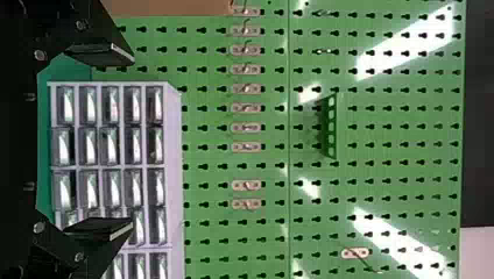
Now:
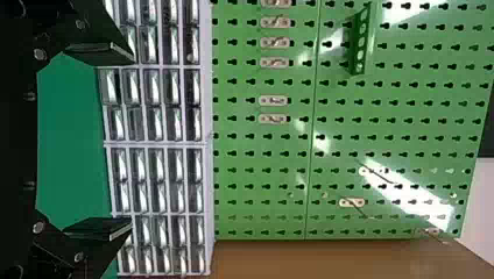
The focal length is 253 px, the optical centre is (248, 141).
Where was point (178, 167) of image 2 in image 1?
[140, 275]
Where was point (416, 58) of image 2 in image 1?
[386, 137]
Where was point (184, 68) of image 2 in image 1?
[147, 167]
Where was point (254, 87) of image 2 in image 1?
[226, 172]
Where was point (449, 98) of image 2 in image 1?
[422, 174]
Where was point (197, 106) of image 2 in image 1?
[161, 206]
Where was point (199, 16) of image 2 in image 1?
[163, 116]
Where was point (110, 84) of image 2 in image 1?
[63, 189]
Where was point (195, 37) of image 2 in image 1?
[158, 137]
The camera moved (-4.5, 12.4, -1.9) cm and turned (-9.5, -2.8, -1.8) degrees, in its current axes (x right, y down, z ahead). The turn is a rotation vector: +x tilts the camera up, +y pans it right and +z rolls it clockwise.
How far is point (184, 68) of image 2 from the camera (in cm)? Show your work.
Match in image 1: (147, 167)
Lens distortion: small
Corrected for the turn = (147, 167) rotated by (9.5, 2.8, 1.8) degrees = (161, 122)
Disparity in y = 122 - 68 = 54 px
Pixels from centre = 122 - 141 = -19 px
Depth = (focal length * move down - pixels from centre * move ahead) / disparity = (253 * 12.4 - (-19) * (-1.9)) / 54 = (3137.2 - 36.1) / 54 = 3101.1 / 54 = 57.4 cm
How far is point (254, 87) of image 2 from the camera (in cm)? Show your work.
Match in image 1: (226, 172)
Lens distortion: small
Corrected for the turn = (226, 172) rotated by (9.5, 2.8, 1.8) degrees = (238, 129)
Disparity in y = 129 - 87 = 42 px
Pixels from centre = 129 - 141 = -12 px
Depth = (focal length * move down - pixels from centre * move ahead) / disparity = (253 * 12.4 - (-12) * (-1.9)) / 42 = (3137.2 - 22.8) / 42 = 3114.4 / 42 = 74.2 cm
